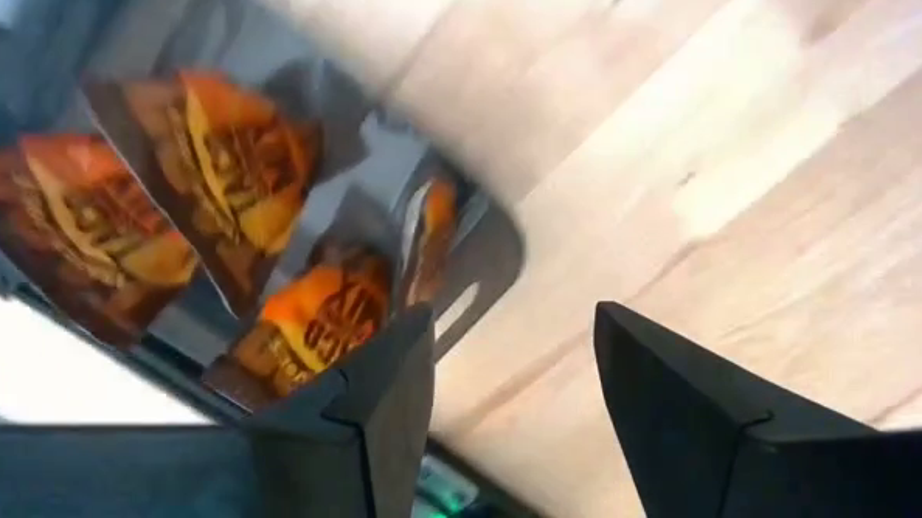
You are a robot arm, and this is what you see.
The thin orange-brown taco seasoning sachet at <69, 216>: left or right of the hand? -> Left.
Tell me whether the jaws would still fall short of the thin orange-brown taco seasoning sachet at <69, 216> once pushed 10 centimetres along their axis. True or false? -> False.
